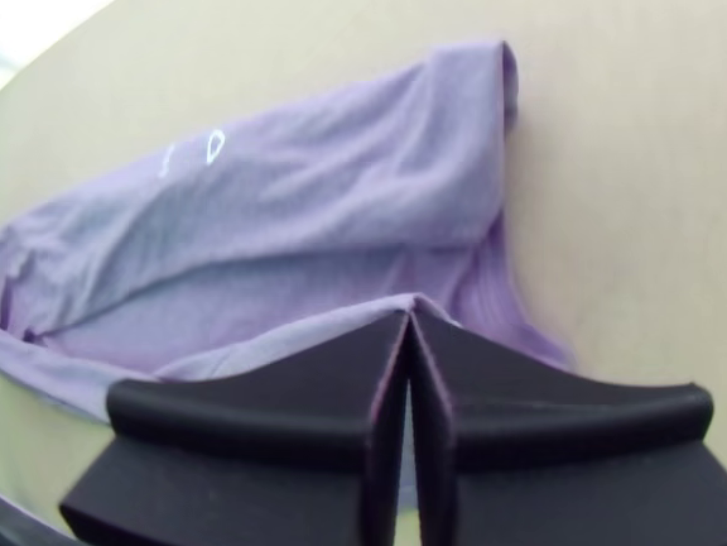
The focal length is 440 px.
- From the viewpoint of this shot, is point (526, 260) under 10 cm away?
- no
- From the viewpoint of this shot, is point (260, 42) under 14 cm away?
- no
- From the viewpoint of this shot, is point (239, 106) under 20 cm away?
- no
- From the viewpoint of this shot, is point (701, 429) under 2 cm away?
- no
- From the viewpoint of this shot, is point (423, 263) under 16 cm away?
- no
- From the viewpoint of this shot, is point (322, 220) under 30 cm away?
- yes
